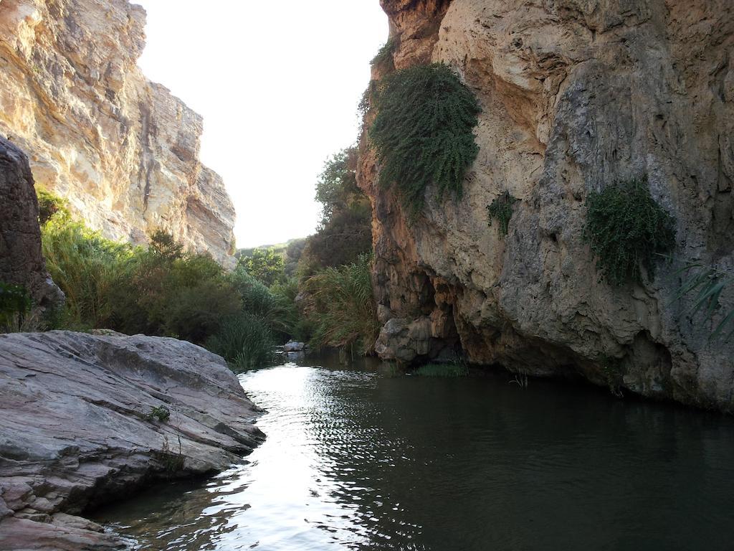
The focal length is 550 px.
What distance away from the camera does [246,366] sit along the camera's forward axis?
1755cm

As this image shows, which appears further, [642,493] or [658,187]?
[658,187]

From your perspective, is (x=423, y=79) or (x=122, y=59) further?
(x=122, y=59)

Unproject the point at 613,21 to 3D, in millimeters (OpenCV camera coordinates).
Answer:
(4577, -4724, 10273)

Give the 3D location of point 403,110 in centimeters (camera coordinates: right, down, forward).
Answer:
(88, -392, 1316)

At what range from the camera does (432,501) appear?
5.21 meters

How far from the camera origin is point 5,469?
4.23 m

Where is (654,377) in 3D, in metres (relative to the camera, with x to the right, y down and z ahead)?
(4.93, 1.75, 9.47)

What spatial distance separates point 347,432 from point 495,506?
3.57m

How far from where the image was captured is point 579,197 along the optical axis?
10016 mm

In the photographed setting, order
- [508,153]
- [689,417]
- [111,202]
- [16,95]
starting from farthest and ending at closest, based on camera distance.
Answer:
1. [111,202]
2. [16,95]
3. [508,153]
4. [689,417]

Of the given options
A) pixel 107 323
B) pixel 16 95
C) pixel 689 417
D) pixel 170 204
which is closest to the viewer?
pixel 689 417

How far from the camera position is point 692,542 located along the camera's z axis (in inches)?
164

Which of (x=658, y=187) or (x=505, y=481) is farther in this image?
(x=658, y=187)

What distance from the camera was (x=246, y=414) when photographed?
9.09 metres

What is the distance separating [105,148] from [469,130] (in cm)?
3128

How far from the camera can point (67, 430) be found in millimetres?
5121

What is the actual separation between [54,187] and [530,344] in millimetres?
28049

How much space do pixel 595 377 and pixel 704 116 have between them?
5.12 m

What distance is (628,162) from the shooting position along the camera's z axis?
966 centimetres

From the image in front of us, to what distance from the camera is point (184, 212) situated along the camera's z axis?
47750mm

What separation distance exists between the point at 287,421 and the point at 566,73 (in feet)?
27.9

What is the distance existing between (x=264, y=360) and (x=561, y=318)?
1135 centimetres
